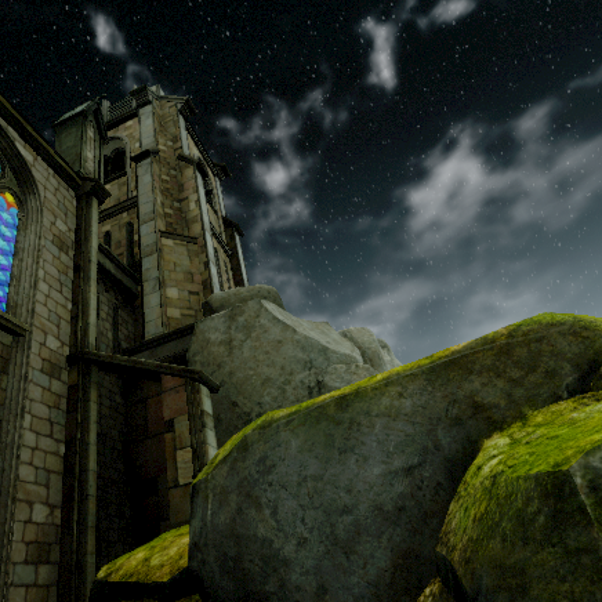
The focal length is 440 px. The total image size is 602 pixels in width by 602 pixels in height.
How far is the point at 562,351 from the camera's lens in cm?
294

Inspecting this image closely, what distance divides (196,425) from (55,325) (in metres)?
4.81

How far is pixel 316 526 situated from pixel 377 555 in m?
0.47

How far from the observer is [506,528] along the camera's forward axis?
1745mm

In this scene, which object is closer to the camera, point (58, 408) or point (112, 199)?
point (58, 408)

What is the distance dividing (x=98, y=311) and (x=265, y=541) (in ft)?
38.6

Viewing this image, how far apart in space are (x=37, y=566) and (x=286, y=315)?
8.64m

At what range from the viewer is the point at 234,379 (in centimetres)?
1104

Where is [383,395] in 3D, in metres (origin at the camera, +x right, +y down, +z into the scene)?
(0.62, 0.73, 3.38)

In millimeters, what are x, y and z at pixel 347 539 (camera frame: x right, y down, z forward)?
(312, 1639, 2906)

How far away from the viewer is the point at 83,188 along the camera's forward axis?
1377 cm

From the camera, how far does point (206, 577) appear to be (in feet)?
10.8

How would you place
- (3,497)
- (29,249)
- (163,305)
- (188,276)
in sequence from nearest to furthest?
(3,497) < (29,249) < (163,305) < (188,276)

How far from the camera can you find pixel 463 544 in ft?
6.50

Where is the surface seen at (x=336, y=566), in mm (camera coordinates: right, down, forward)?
(234, 1807, 2848)

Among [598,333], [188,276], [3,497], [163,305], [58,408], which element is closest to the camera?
[598,333]

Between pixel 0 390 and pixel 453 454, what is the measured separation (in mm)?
9187

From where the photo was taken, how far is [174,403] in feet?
29.1

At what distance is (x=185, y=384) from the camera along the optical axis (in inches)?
353

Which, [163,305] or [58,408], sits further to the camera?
[163,305]

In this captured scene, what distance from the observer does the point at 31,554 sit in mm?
7339

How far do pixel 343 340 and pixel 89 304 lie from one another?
753cm

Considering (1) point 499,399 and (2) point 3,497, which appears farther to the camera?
(2) point 3,497
